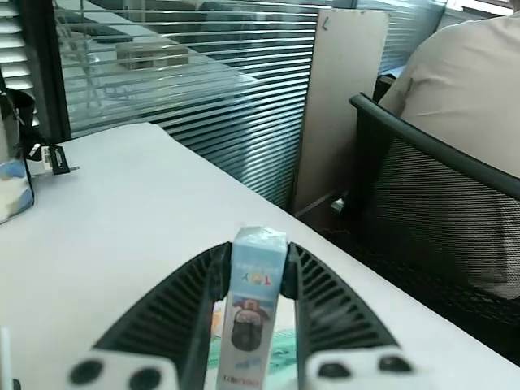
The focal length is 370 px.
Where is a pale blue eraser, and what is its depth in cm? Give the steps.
Location: (256, 308)
Edges: (225, 306), (276, 314)
Size in pixels = sqrt((276 - 225)^2 + (314 - 306)^2) = 52 px
Real size ≈ 1.9 cm
Depth = focal length * real size / size in pixels = 370 * 1.9 / 52 = 13.5 cm
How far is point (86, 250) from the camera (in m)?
0.478
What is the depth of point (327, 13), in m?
1.054
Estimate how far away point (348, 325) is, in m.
0.090
